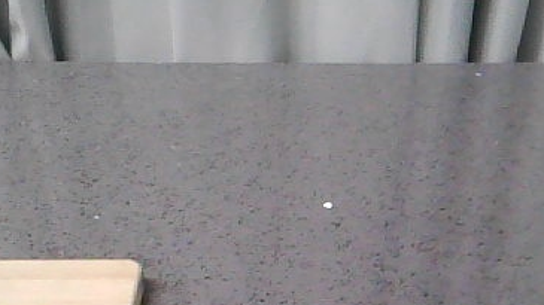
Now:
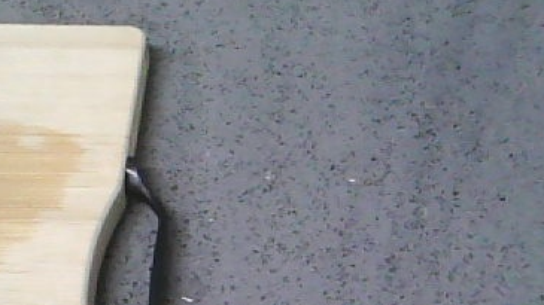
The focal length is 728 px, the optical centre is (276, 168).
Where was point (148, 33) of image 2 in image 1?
[143, 267]
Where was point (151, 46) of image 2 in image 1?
[145, 279]
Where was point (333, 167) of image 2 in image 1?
out of view
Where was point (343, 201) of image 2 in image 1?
out of view
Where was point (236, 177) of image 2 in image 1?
out of view
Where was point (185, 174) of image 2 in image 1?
out of view
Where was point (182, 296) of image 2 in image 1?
out of view
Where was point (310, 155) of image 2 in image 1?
out of view
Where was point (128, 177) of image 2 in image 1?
out of view
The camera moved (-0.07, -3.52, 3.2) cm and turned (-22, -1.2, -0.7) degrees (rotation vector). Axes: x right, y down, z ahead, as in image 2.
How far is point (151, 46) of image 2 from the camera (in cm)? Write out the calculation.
In image 1: (145, 279)
Lens distortion: small
Corrected for the turn = (145, 279) rotated by (22, 1.2, 0.7) degrees = (159, -6)
Disparity in y = -6 - 46 = -52 px
Pixels from centre = -6 - 168 = -174 px
Depth = (focal length * move down - pixels from centre * move ahead) / disparity = (728 * (-3.52) - (-174) * 3.2) / (-52) = (-2562.56 - (-556.8)) / (-52) = -2005.76 / (-52) = 38.6 cm
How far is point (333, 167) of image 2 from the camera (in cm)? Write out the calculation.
In image 1: out of view, so can't triangulate
Depth by eye ~ 34.1 cm
